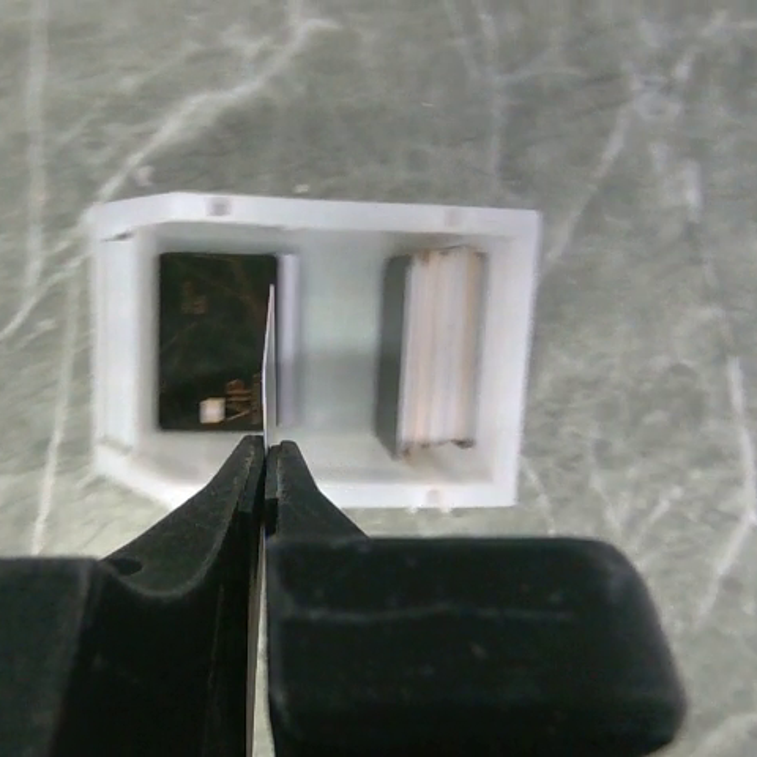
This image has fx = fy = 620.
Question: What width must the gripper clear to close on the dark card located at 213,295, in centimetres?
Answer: 4.9 cm.

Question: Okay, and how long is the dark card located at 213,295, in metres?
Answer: 0.084 m.

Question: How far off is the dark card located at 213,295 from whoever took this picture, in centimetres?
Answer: 29.6 cm.

